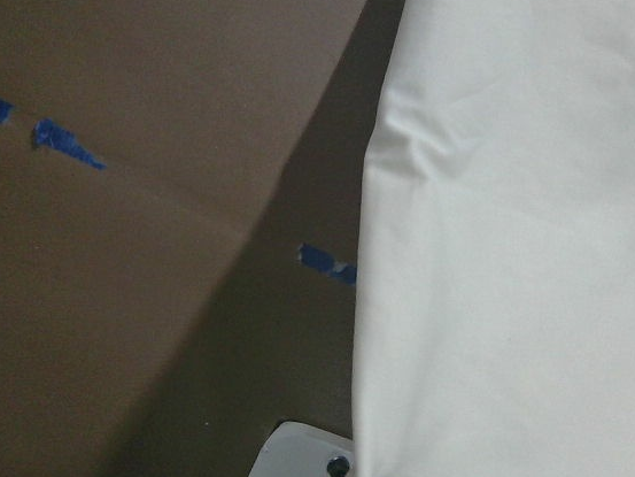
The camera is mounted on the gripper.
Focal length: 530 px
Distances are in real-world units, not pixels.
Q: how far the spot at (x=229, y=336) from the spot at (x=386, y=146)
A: 4.7 inches
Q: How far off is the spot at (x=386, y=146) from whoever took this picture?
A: 9.5 inches
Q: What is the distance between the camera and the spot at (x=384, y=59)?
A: 10.0 inches
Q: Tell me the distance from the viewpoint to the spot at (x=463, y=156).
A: 9.8 inches
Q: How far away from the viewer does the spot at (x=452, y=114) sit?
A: 9.7 inches
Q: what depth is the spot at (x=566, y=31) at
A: 10.2 inches
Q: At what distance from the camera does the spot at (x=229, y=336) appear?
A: 10.4 inches
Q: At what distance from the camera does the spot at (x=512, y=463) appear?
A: 10.2 inches
